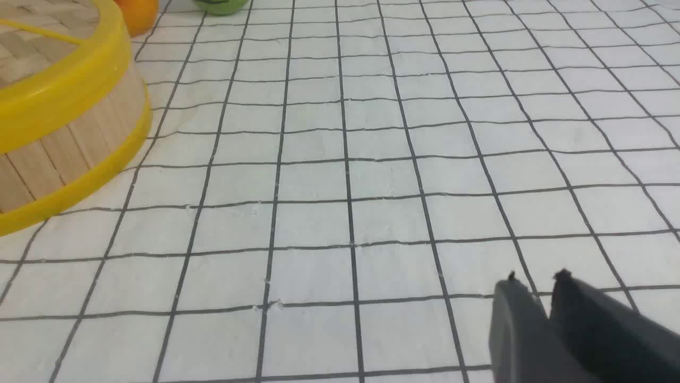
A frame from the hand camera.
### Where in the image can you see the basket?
(64, 149)

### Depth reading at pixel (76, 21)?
About 331 mm.

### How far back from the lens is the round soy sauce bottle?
No round soy sauce bottle in this image.

